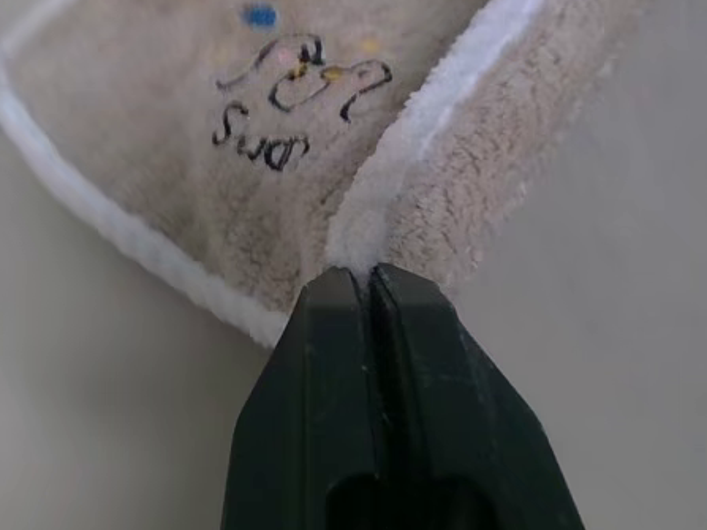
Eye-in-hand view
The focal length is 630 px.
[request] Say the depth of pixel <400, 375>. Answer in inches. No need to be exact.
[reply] Roughly 3 inches.
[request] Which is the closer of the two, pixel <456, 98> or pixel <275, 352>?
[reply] Pixel <275, 352>.
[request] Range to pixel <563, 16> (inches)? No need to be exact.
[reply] Roughly 5 inches.
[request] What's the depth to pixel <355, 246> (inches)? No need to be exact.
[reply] Roughly 4 inches.
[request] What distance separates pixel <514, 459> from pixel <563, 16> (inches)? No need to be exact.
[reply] Roughly 4 inches.
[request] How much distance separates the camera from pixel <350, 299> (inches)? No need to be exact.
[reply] Roughly 3 inches.
